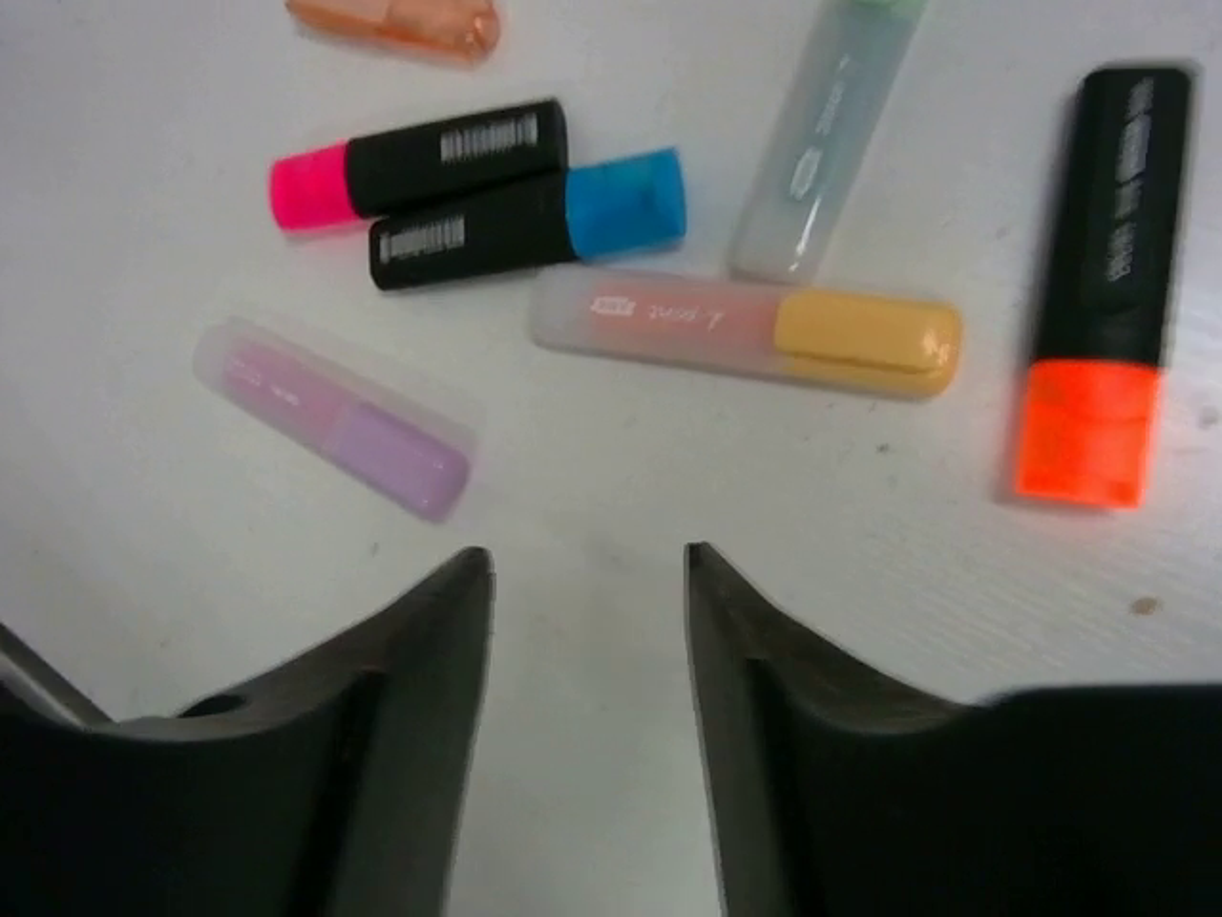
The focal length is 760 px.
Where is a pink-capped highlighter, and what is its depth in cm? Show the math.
Pixel: (358, 425)
Edges: (312, 449), (355, 377)
Size in pixels = sqrt((355 - 312)^2 + (449 - 377)^2) = 84 px
Actual size ≈ 2.9 cm
Distance from the camera = focal length * actual size / size in pixels = 760 * 2.9 / 84 = 26.2 cm
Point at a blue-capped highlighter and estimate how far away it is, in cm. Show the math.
Pixel: (625, 205)
Edges: (518, 182), (535, 266)
Size in pixels = sqrt((535 - 518)^2 + (266 - 182)^2) = 86 px
Actual size ≈ 2.6 cm
Distance from the camera = focal length * actual size / size in pixels = 760 * 2.6 / 86 = 23.0 cm
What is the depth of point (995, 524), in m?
0.19
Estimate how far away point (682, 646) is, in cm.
21.4
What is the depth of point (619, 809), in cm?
21.8
